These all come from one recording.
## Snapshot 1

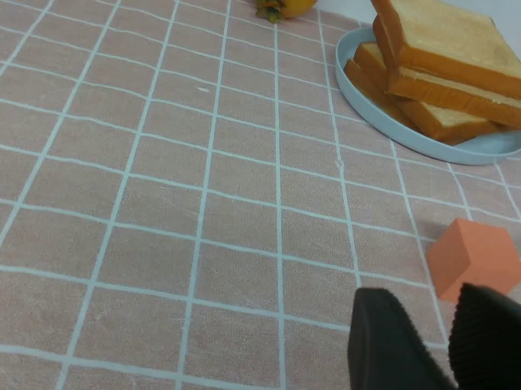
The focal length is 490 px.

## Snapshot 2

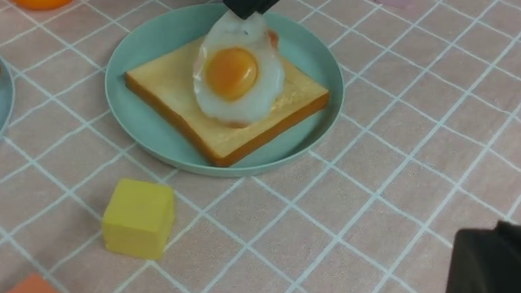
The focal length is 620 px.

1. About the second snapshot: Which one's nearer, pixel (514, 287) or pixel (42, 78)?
pixel (514, 287)
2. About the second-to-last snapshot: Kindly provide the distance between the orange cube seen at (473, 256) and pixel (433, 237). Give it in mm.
70
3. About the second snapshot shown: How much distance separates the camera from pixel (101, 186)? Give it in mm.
459
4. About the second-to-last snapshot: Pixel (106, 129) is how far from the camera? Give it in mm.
334
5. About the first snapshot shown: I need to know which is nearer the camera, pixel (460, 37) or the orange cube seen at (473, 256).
orange cube seen at (473, 256)
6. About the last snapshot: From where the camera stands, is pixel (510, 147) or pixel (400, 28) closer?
pixel (510, 147)
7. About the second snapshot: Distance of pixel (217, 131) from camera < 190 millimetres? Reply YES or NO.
NO
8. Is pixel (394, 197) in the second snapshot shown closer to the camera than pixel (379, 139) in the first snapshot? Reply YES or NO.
NO
